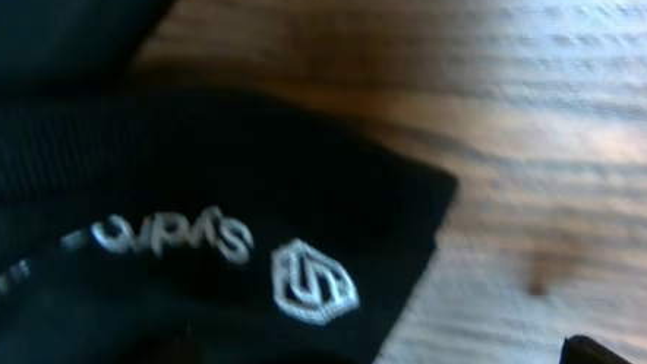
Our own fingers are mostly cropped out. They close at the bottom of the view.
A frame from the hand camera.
- hand lateral shift for the black fabric at pixel <28, 170> (cm): left: 5.3
- vertical aim offset for the black fabric at pixel <28, 170>, gripper frame (cm): up: 4.3
